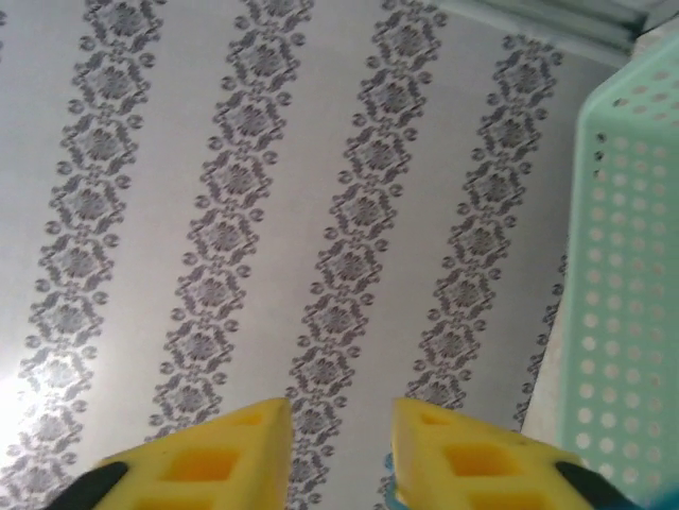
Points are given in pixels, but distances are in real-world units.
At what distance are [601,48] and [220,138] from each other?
1.326 feet

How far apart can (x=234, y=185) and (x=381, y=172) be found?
0.497 ft

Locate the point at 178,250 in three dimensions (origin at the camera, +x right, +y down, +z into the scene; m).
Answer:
(-0.165, -0.010, 0.426)

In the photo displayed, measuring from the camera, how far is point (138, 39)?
397 millimetres

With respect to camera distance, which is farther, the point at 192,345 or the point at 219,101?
the point at 192,345

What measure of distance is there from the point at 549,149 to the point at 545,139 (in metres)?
0.011

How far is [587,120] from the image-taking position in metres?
0.298

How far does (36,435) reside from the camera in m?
0.435

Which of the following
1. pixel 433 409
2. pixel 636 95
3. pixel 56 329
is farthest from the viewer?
pixel 56 329

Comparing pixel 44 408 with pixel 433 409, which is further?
pixel 44 408

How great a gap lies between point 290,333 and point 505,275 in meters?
0.246

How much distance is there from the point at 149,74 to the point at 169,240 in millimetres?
162

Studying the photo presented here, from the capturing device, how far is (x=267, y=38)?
1.343 ft

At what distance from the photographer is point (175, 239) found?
425mm

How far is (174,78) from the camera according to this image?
0.405m

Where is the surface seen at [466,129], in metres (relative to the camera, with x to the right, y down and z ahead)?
(0.134, -0.138, 0.441)

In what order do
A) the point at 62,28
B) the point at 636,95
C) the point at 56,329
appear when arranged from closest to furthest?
the point at 636,95, the point at 62,28, the point at 56,329

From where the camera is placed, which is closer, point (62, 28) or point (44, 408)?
point (62, 28)

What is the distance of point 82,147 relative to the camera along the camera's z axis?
0.404 meters

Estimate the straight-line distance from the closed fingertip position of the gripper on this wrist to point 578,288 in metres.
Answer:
0.236

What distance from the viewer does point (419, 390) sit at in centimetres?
47.1

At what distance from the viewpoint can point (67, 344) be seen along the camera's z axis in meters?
0.427

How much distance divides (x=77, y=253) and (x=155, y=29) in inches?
9.16

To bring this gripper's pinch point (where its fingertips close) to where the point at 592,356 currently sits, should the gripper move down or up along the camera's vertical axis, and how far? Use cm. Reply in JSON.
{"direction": "down", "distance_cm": 2.6}

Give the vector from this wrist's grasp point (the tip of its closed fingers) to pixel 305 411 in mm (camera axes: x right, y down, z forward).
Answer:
(-39, 133, 368)

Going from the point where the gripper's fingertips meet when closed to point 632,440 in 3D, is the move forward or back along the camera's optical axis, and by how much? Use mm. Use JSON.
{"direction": "forward", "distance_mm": 160}

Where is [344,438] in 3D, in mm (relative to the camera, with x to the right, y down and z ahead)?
(5, 201, 470)
